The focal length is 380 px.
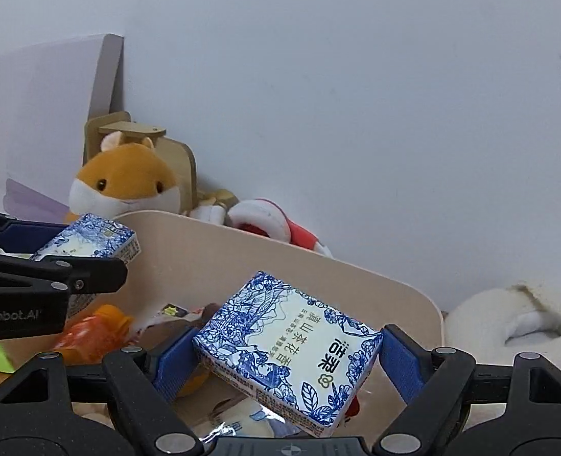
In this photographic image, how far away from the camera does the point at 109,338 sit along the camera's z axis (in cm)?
27.8

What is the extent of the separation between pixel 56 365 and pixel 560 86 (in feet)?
1.399

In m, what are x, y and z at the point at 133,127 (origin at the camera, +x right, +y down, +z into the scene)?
(-0.215, -0.149, 0.516)

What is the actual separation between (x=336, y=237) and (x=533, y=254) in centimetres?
24.1

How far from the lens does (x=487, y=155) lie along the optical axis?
349mm

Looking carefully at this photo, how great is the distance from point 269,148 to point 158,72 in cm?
21.7

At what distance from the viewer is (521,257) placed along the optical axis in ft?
1.192

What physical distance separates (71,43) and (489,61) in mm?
630

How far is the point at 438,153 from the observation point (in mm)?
376

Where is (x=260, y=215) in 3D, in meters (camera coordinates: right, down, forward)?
(-0.025, -0.015, 0.476)

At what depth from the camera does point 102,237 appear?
20.1cm

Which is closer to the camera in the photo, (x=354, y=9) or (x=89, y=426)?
(x=89, y=426)

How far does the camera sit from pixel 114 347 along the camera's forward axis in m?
0.281

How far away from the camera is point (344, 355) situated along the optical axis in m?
0.126

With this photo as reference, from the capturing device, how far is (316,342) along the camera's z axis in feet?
0.426

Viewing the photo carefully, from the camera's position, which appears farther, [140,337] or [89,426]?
[140,337]

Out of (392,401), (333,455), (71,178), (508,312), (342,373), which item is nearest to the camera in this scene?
(333,455)

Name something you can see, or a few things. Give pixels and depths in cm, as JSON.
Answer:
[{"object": "orange packet", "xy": [98, 331], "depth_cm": 27.3}]
